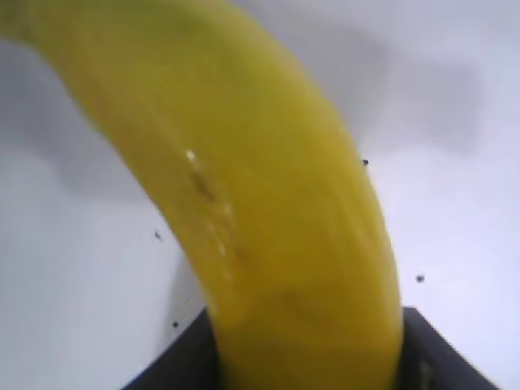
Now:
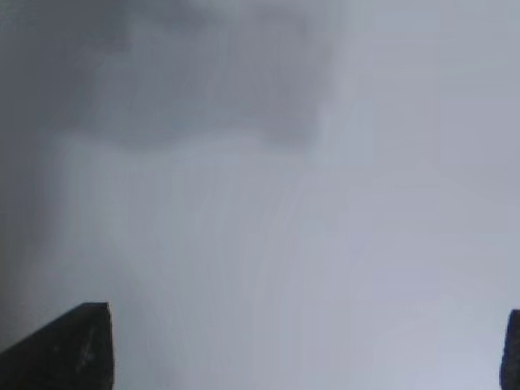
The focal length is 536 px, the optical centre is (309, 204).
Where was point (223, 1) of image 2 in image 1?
out of view
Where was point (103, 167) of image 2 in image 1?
out of view
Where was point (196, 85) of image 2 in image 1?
out of view
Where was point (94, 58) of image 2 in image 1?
out of view
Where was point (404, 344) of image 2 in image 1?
[425, 5]
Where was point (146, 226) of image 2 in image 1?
out of view
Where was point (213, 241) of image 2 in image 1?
out of view
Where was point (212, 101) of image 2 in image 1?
out of view
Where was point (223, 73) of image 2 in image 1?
out of view
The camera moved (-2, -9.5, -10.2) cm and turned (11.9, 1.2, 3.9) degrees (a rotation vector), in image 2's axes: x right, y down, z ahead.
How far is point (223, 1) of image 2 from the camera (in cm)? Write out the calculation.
Match in image 1: out of view, so can't triangulate
Depth by eye: about 25.7 cm
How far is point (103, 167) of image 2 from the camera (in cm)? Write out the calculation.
Match in image 1: out of view, so can't triangulate
Depth by eye: about 26.1 cm
